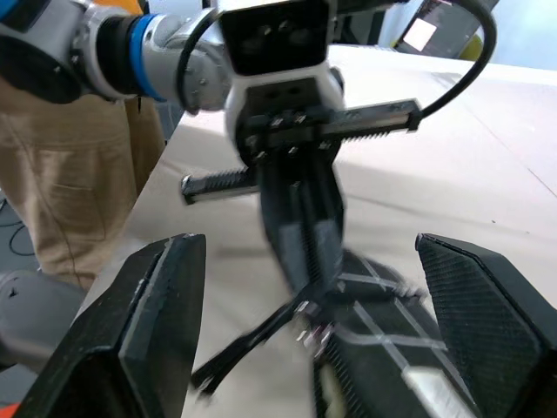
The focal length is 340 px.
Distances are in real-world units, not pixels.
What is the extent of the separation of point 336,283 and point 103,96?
9.22 inches

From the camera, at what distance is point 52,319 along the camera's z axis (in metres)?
0.325

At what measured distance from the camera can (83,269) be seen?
2.458ft

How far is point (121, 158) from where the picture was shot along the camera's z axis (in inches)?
25.00

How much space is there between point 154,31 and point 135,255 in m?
0.191

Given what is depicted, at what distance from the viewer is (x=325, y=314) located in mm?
109

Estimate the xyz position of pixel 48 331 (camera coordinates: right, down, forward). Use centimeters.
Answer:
(-21.3, 11.5, 31.8)

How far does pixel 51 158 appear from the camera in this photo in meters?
0.565

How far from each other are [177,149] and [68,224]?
47.6 centimetres

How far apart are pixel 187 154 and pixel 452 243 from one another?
0.271 meters

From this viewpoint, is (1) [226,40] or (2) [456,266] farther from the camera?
(1) [226,40]

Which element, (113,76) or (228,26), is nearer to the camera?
(228,26)

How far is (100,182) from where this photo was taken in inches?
24.86

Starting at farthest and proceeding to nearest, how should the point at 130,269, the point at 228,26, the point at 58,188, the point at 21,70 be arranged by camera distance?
the point at 58,188 > the point at 21,70 > the point at 228,26 > the point at 130,269

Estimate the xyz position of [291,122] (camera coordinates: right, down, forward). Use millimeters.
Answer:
(7, -38, 151)

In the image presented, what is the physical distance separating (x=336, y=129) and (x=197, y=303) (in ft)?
0.317

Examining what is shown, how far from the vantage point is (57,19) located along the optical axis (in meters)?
0.232

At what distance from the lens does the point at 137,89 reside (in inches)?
9.52

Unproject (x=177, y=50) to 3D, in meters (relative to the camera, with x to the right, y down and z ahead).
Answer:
(-0.060, -0.097, 0.209)

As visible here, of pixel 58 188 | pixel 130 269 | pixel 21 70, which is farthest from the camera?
pixel 58 188

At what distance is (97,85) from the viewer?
0.247 m

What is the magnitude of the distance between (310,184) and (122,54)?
0.169 m
